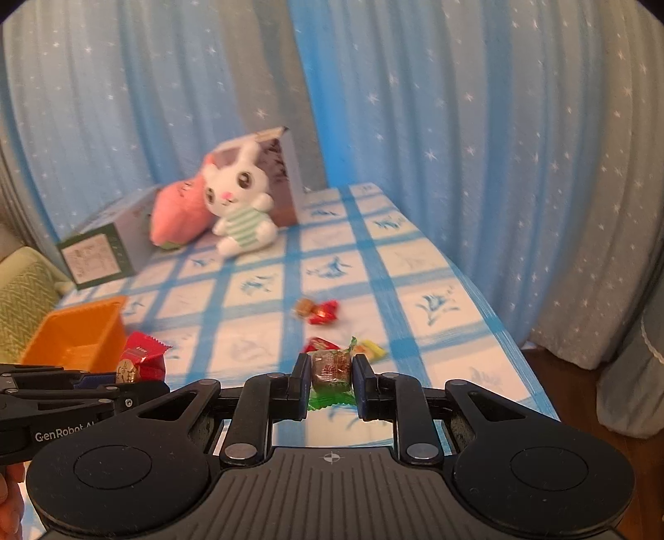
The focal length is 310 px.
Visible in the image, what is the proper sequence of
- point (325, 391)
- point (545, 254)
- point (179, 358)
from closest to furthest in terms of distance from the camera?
point (325, 391) → point (179, 358) → point (545, 254)

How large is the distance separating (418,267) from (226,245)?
32.0 cm

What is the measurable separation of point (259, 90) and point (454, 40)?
0.458 metres

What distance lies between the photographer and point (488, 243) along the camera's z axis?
0.793m

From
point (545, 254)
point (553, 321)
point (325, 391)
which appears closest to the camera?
point (325, 391)

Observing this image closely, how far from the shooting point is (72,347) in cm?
39.7

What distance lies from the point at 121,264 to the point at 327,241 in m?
0.435

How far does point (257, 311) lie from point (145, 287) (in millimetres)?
278

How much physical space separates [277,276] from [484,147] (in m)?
0.550

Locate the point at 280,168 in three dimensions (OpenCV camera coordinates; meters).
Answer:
(-0.093, -0.219, 0.539)

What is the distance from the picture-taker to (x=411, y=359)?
1.010 ft

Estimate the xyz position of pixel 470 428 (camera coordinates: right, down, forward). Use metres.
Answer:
(0.034, 0.034, 0.064)

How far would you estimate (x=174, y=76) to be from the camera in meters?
0.620

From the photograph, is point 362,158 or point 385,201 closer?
point 385,201

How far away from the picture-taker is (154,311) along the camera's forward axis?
0.446 m

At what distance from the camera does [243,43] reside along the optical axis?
0.520m

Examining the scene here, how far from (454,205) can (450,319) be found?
0.500m

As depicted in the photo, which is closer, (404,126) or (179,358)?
(179,358)

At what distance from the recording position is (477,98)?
53.9 cm

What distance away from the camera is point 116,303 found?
37.5 cm

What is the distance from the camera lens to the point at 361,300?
392 mm

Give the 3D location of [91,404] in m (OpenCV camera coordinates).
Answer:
(-0.114, 0.055, 0.107)

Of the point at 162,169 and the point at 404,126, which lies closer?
the point at 404,126
